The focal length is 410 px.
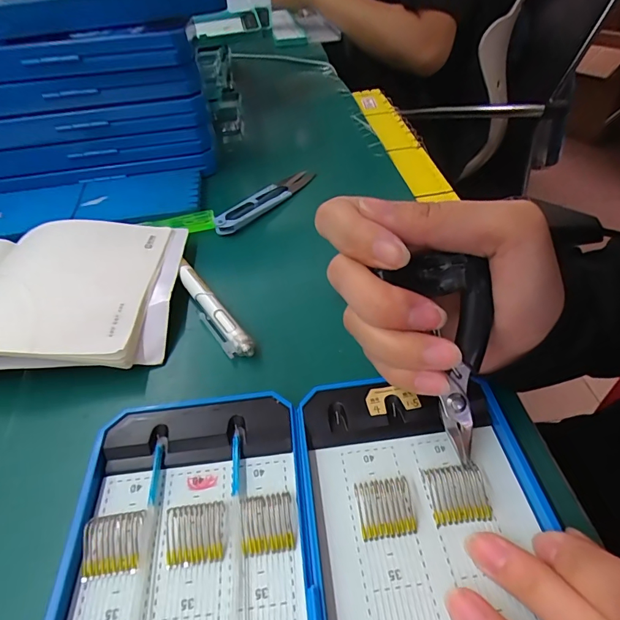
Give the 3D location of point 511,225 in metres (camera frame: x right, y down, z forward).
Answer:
(0.073, -0.031, 0.150)

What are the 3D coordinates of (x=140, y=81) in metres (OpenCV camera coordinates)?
(-0.140, -0.189, 0.343)

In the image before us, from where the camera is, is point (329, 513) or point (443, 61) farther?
point (443, 61)

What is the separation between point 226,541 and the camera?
0.16 metres

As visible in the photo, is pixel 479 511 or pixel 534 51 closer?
pixel 479 511

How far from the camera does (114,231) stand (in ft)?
0.98

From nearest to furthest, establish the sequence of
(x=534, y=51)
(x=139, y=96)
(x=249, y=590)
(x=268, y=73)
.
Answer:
1. (x=249, y=590)
2. (x=139, y=96)
3. (x=268, y=73)
4. (x=534, y=51)

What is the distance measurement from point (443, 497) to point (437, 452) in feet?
0.07

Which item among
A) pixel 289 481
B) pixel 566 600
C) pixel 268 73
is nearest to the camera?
pixel 566 600

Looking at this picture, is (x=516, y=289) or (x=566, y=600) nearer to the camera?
(x=566, y=600)

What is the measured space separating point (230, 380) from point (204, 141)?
25.5 centimetres

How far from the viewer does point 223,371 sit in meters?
0.23

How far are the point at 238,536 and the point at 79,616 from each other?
5.7 cm

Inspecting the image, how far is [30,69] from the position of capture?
0.33m

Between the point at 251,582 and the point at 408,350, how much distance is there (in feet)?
0.33

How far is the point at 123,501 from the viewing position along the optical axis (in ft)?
0.56

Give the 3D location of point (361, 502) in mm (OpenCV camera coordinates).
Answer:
(20, 75, 162)

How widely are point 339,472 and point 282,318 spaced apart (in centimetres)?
10.3

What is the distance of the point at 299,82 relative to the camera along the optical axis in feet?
2.09

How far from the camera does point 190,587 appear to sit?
147 millimetres

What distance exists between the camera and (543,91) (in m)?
0.97

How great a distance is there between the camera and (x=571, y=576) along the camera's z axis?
12.3cm

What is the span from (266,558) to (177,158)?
343mm
